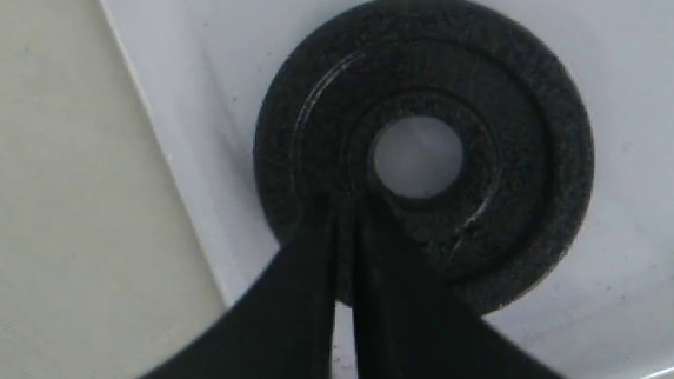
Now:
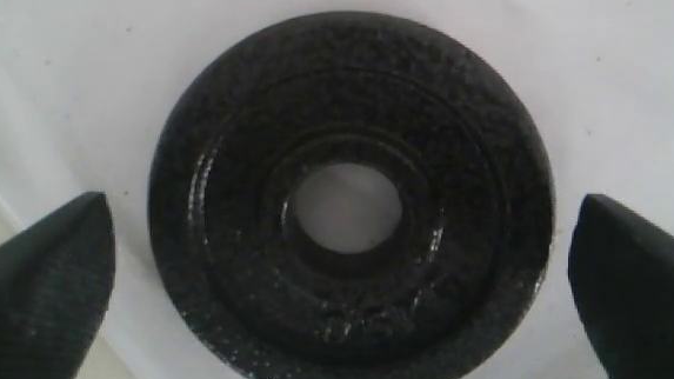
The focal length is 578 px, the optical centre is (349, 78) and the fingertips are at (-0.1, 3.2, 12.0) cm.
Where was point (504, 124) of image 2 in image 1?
[570, 117]
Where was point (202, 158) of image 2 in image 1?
[320, 83]
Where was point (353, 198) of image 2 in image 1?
[418, 152]
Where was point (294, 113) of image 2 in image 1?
[401, 67]
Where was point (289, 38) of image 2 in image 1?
[417, 7]
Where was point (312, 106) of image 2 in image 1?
[417, 66]
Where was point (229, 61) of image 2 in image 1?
[365, 13]
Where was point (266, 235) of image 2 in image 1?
[352, 158]
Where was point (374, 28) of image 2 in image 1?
[487, 17]
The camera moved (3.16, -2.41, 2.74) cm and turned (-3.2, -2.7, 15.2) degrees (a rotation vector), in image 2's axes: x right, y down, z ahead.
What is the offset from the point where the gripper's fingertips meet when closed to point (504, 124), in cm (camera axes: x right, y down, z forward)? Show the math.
In image 1: (570, 117)
Lens distortion: small
Corrected for the turn = (570, 117) rotated by (3.2, 2.7, -15.2) degrees = (600, 21)
Disparity in y = 21 − 124 = -103 px
Pixels from centre = 21 − 78 = -57 px
Depth = (focal length × move down − pixels from centre × move ahead) ÷ disparity = (578 × (-2.41) − (-57) × 2.74) ÷ (-103) = (-1392.98 − (-156.18)) ÷ (-103) = -1236.8 ÷ (-103) = 12.0 cm
Right of the camera = (x − centre x) × depth ÷ focal length = (504 − 349) × 12.0 ÷ 578 = 3.2 cm
Down from the camera = (y − centre y) × depth ÷ focal length = (124 − 78) × 12.0 ÷ 578 = 1.0 cm
From the fingertips = (right, down, depth) − fingertips = (3.2, 1.0, 12.0) − (-0.1, 3.2, 12.0) = (3.3, -2.2, 0.0) cm
If I closed now, would that point be between the fingertips? no
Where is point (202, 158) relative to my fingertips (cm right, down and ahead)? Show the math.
In image 1: (320, 83)
Lens distortion: small
Corrected for the turn = (320, 83) rotated by (3.2, 2.7, -15.2) degrees = (345, 55)
Disparity in x = 345 − 202 = 143 px
Pixels from centre = 345 − 349 = -4 px
Depth = (focal length × move right − pixels from centre × move ahead) ÷ disparity = (578 × 3.16 − (-4) × 2.74) ÷ 143 = (1826.48 − (-10.96)) ÷ 143 = 1837.44 ÷ 143 = 12.8 cm
Right of the camera = (x − centre x) × depth ÷ focal length = (202 − 349) × 12.8 ÷ 578 = -3.3 cm
Down from the camera = (y − centre y) × depth ÷ focal length = (158 − 78) × 12.8 ÷ 578 = 1.8 cm
From the fingertips = (right, down, depth) − fingertips = (-3.3, 1.8, 12.8) − (-0.1, 3.2, 12.0) = (-3.2, -1.4, 0.8) cm
If I closed now, would that point be between the fingertips? maybe
